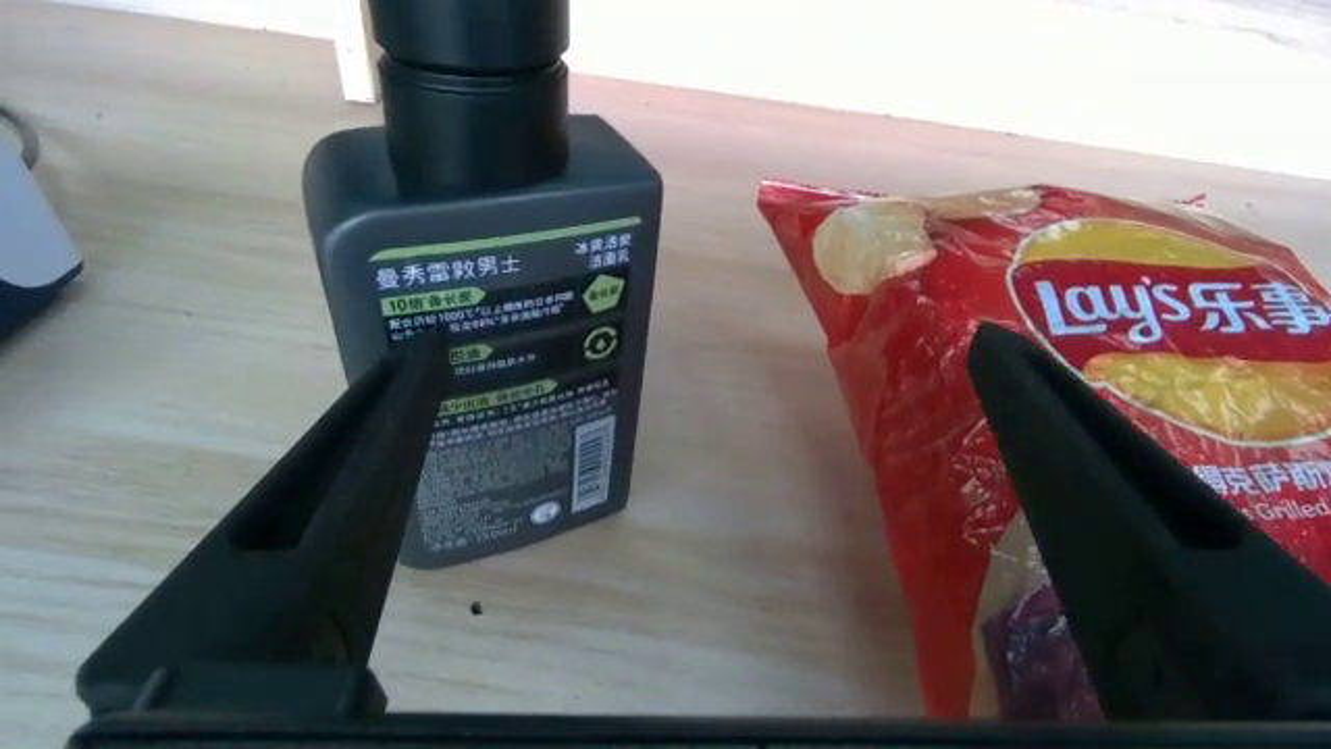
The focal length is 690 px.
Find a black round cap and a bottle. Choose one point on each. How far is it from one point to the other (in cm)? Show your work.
Black round cap: at (468, 38), depth ~ 9.9 cm
Bottle: at (483, 204), depth ~ 11.5 cm
Difference in the image plane ~ 2.0 cm
Depth difference = 11.5 - 9.9 = 1.6 cm
Total distance = sqrt(difference in the image plane**2 + depth difference**2) = sqrt(2.0**2 + 1.6**2) = 2.6 cm
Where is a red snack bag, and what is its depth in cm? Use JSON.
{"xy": [1167, 300], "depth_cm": 16.2}
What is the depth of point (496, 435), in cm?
14.9
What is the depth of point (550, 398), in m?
0.15
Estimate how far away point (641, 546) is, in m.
0.18
